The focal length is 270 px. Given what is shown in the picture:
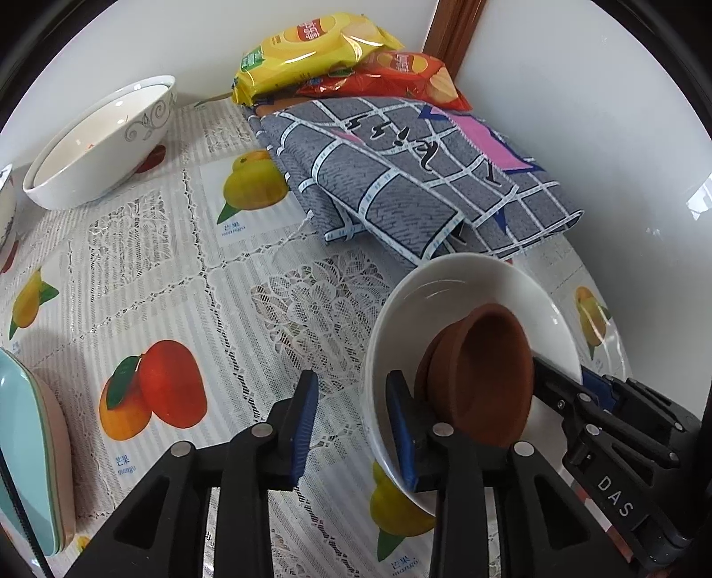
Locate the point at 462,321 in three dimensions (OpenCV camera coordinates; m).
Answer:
(0.044, 0.005, 0.102)

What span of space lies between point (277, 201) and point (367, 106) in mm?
116

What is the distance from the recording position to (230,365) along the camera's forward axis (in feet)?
0.450

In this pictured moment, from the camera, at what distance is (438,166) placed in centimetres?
19.5

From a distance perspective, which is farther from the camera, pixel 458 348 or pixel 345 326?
pixel 345 326

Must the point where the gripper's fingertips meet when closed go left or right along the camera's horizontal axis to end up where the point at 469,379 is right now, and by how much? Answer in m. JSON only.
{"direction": "right", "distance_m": 0.056}

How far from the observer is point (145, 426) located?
113 mm

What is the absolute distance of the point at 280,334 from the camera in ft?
0.489

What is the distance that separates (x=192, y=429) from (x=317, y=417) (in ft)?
0.231

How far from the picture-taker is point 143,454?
4.16 inches

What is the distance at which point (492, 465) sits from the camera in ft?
0.204

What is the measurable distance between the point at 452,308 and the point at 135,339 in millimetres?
184

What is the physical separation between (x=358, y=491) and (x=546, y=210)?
0.883 ft

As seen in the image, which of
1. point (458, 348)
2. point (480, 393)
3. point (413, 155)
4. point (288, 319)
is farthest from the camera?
point (413, 155)

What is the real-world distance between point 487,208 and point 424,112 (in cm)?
11.2

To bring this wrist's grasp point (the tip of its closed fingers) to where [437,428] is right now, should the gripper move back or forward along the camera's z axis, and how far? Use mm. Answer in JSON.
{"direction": "back", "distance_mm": 55}

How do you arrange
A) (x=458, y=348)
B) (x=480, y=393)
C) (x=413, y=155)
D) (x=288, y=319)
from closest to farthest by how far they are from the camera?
1. (x=458, y=348)
2. (x=480, y=393)
3. (x=288, y=319)
4. (x=413, y=155)

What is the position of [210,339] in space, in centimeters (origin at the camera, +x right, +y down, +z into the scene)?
(-8.0, 1.7, 14.0)

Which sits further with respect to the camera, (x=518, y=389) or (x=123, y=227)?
(x=123, y=227)

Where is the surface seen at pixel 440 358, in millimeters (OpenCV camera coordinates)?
(33, 18, 97)

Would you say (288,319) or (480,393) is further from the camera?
(288,319)

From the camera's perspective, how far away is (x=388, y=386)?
99mm

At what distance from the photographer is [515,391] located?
4.35 inches

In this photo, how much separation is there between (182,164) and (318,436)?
9.94 inches

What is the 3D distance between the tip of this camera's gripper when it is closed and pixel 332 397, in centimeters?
1.9

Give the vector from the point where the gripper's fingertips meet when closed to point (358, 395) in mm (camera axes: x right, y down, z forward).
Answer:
(4, 12, 13)

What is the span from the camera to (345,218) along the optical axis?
0.161m
